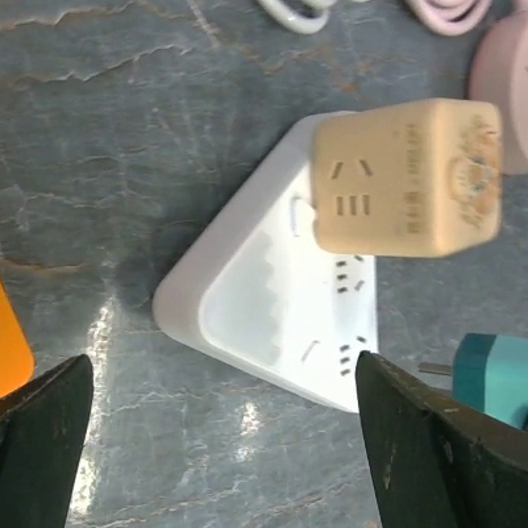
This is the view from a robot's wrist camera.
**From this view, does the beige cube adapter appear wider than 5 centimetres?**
Yep.

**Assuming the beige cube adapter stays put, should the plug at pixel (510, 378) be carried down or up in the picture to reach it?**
Up.

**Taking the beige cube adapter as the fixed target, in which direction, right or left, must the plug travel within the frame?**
Left.

